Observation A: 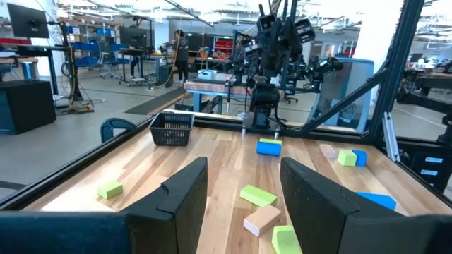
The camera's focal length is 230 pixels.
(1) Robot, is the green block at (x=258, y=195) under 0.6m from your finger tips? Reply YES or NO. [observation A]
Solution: YES.
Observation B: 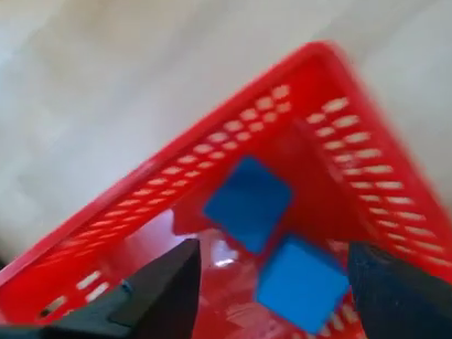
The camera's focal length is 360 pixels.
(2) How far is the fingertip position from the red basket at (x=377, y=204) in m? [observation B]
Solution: 0.065m.
